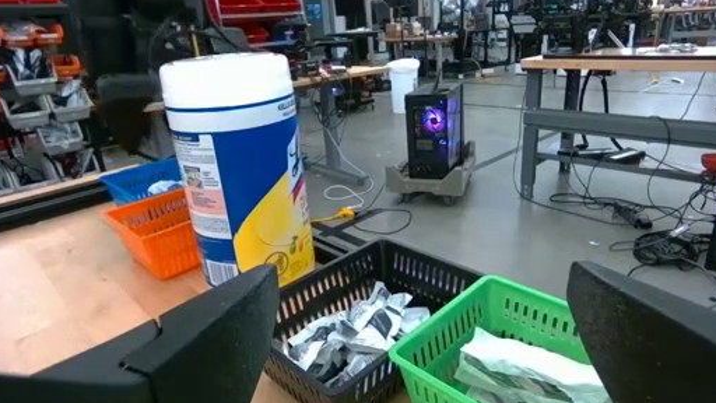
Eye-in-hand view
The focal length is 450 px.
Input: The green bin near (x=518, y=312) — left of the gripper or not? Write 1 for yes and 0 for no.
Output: 0
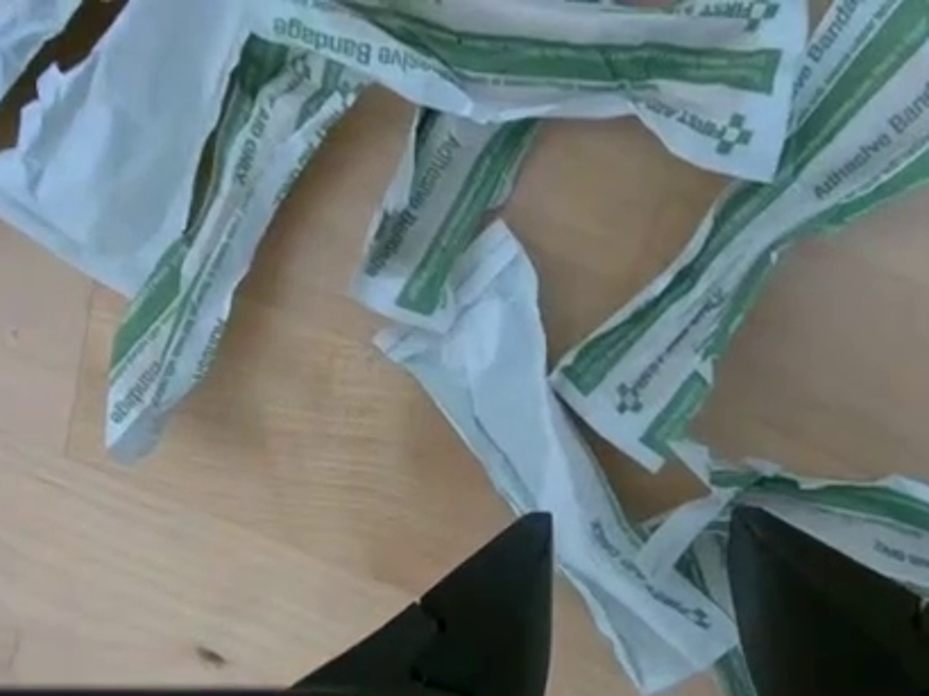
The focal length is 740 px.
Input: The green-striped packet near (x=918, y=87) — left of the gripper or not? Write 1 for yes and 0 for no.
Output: 0
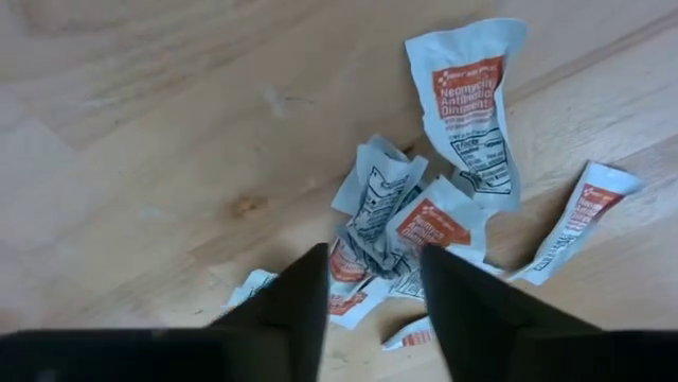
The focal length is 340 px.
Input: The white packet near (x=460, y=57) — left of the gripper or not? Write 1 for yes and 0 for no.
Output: 0
